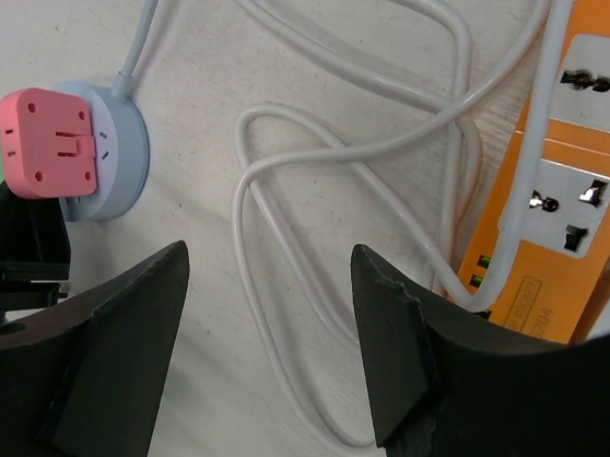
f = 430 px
Centering the tool tip on the orange plastic power strip near (554, 295) calls for a sideways translation of 11.6 centimeters to the right.
The approach depth from the fingertips to the small pink plug near (47, 139) is about 11.1 centimeters.
Relative to the jaws, the side-to-side position of the small pink plug near (47, 139) is 13.9 centimeters to the left.
